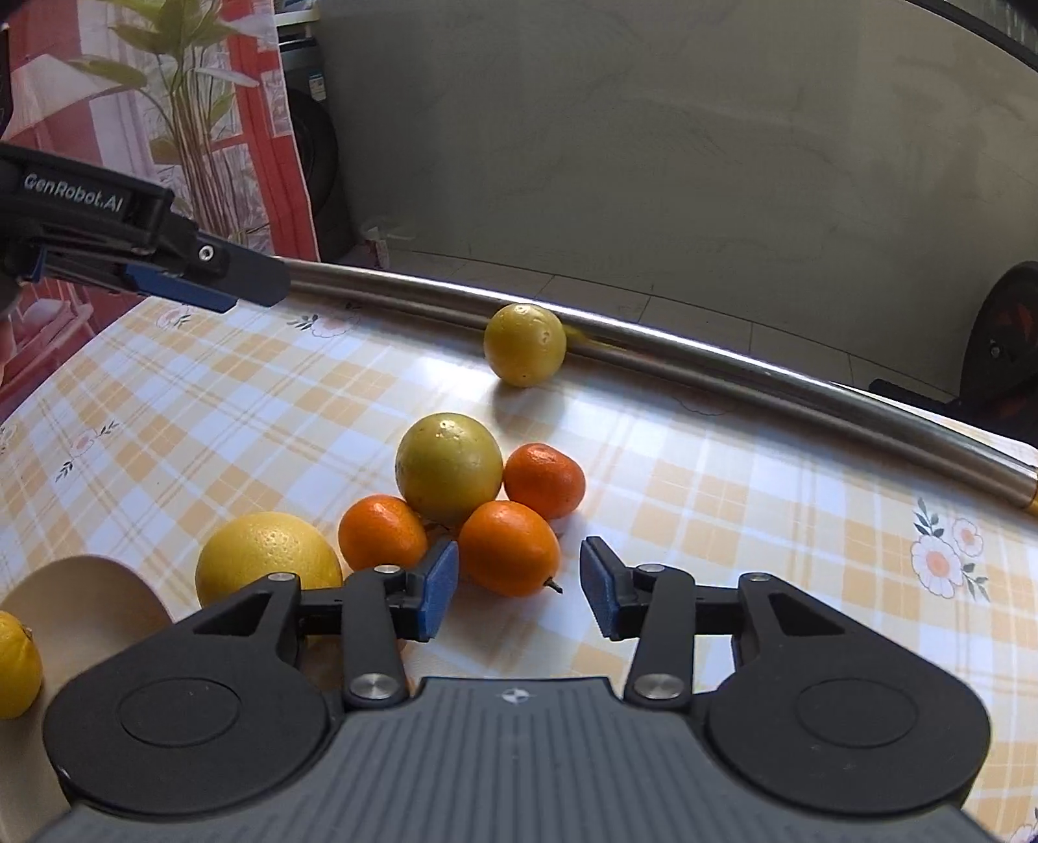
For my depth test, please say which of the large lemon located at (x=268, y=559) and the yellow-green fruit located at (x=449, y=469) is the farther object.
I'd go with the yellow-green fruit.
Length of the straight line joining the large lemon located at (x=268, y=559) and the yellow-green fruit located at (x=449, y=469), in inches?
Roughly 3.1 inches.
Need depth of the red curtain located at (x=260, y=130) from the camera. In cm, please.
70.5 centimeters or so.
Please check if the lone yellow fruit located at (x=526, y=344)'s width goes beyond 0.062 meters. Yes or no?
no
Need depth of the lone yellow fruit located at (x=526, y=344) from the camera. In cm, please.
The camera is 25.7 centimeters from the lone yellow fruit located at (x=526, y=344).
